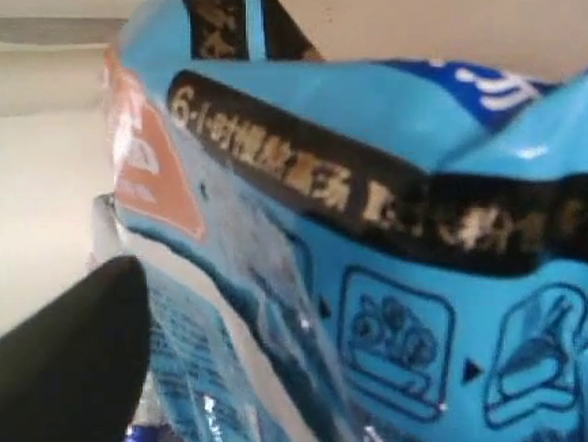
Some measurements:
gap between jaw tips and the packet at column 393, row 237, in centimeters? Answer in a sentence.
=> The Euclidean distance from the gripper fingertips to the packet at column 393, row 237 is 4.8 cm.
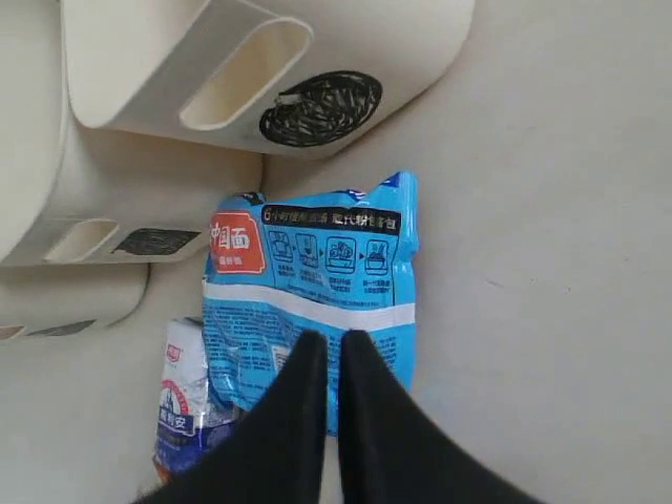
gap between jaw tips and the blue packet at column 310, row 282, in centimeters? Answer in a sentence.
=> The Euclidean distance from the gripper fingertips to the blue packet at column 310, row 282 is 14.8 cm.
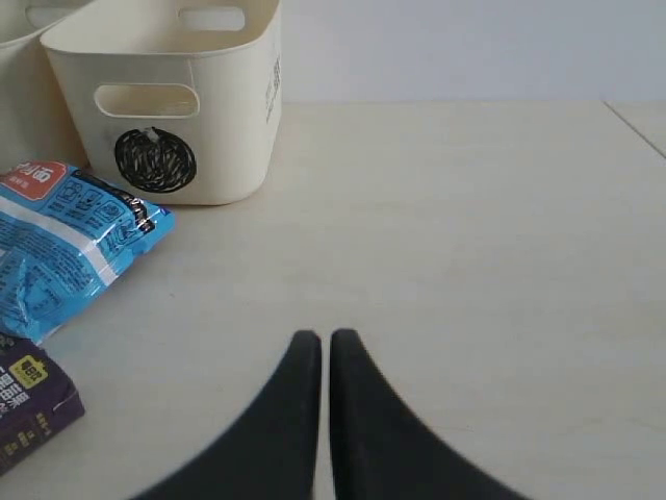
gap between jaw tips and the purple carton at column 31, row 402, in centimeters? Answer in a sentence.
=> The Euclidean distance from the gripper fingertips to the purple carton at column 31, row 402 is 23.1 cm.
